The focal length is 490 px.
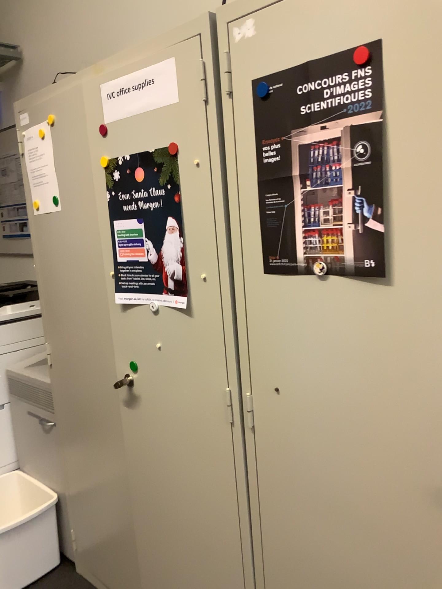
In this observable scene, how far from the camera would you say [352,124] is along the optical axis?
35.6 inches

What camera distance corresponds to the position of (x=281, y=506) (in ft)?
3.95

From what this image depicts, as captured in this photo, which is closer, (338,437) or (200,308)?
(338,437)

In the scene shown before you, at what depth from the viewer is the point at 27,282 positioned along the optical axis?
268 centimetres

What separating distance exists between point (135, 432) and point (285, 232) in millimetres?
869

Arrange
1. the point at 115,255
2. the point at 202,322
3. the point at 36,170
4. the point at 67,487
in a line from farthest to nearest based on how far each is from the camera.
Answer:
1. the point at 67,487
2. the point at 36,170
3. the point at 115,255
4. the point at 202,322

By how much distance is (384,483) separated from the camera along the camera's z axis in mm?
993

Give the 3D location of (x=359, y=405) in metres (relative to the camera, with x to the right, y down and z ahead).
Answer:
(0.29, 0.24, 1.00)

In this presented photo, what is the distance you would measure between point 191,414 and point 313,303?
537mm

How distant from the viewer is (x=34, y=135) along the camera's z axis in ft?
5.63

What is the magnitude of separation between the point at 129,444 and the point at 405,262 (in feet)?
3.61

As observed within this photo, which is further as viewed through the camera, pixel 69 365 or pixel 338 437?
pixel 69 365

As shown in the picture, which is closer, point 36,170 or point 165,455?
point 165,455

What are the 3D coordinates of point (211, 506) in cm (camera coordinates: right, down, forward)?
(-2, 61, 138)

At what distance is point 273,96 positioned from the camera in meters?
1.02

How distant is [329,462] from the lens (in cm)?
108

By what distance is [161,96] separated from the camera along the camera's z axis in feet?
4.06

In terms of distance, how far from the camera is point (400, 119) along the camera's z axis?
85 centimetres

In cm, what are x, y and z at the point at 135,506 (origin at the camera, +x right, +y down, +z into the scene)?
(-28, 73, 163)

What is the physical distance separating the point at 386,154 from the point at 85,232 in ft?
3.30

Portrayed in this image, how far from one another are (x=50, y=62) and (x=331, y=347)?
7.31 feet

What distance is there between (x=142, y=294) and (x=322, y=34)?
81 centimetres

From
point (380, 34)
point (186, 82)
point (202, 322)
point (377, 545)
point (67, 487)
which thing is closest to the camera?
point (380, 34)
